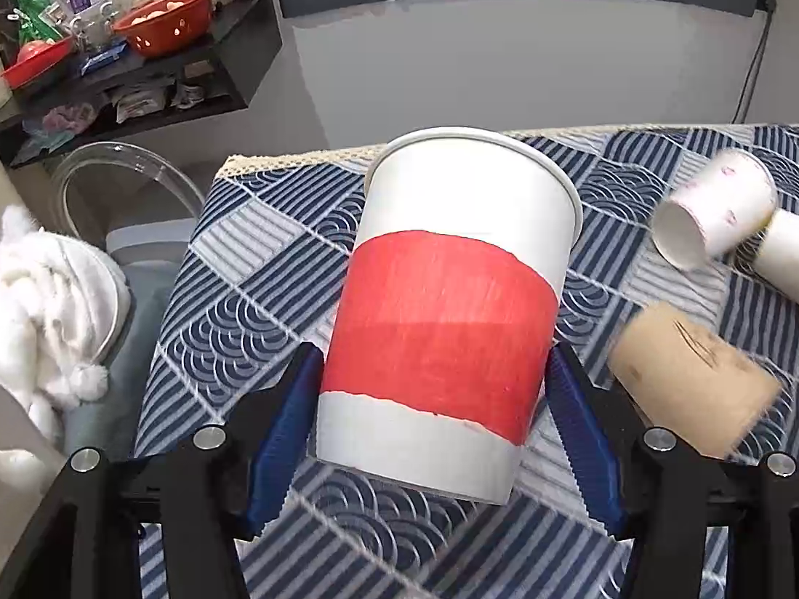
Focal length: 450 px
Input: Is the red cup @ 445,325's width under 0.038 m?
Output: No.
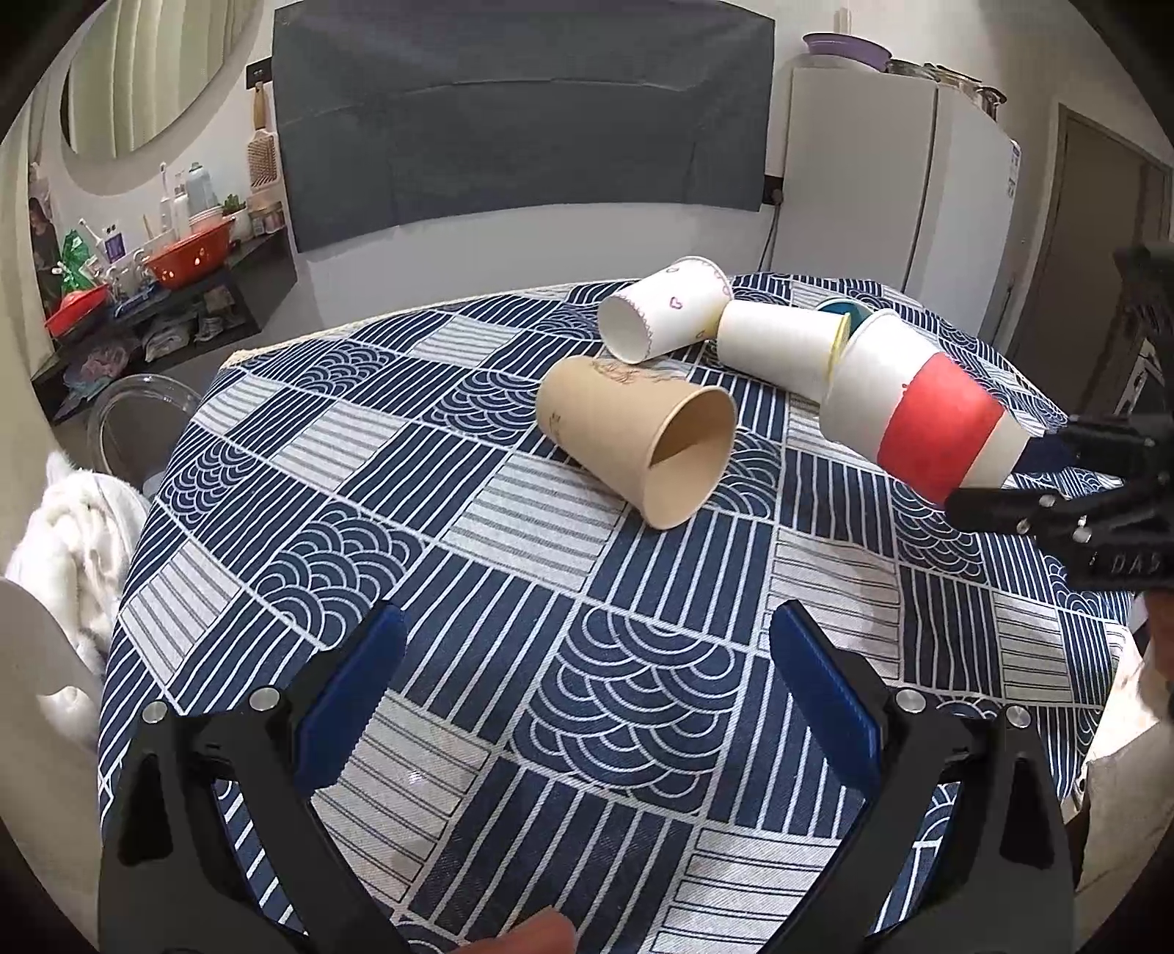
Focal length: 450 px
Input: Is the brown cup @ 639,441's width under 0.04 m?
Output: No.
